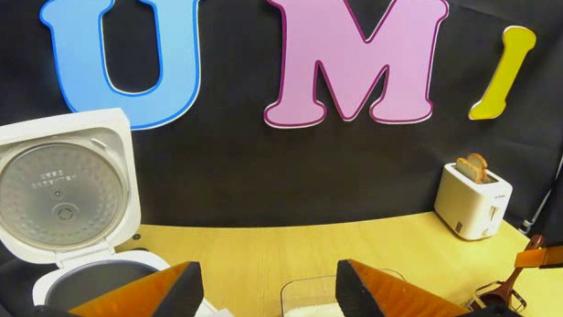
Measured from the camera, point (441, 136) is 576 millimeters away.
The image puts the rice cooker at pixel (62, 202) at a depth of 310 millimeters.
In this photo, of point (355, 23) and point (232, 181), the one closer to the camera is point (355, 23).
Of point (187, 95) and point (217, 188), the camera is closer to point (187, 95).
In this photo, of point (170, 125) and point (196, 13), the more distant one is point (170, 125).
